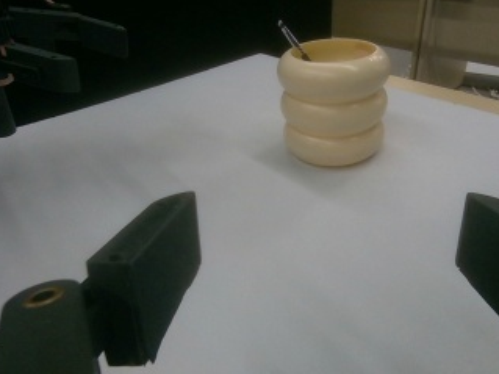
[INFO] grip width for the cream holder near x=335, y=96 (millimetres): 95
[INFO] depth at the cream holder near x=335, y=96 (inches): 11.1
